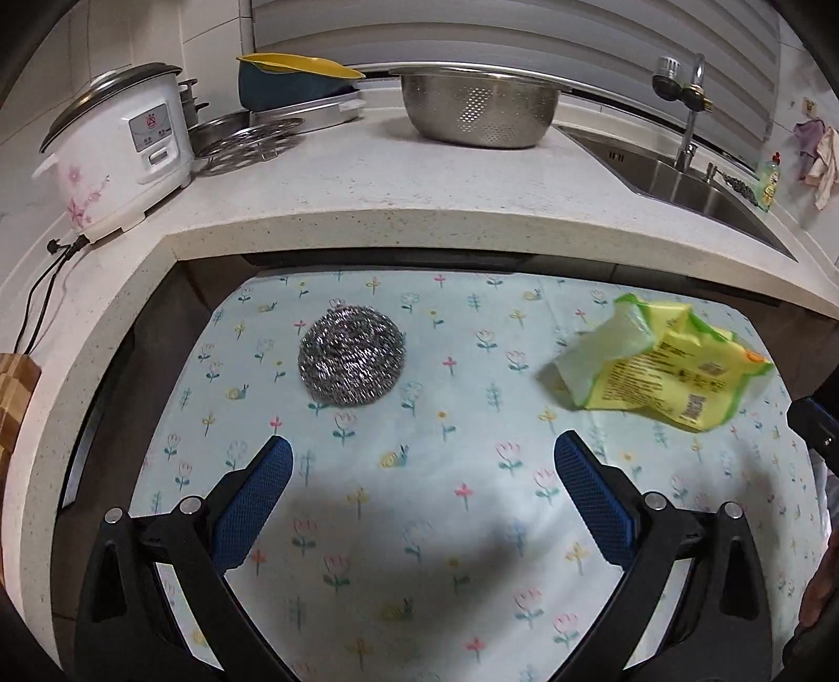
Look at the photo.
### Is the steel wool scourer narrow enough to fit between gripper fingers opened all the way to 200 mm?
1: Yes
2: No
1

### Toward the steel wool scourer: must the wrapper shift left or right in the frame?
1: right
2: left
2

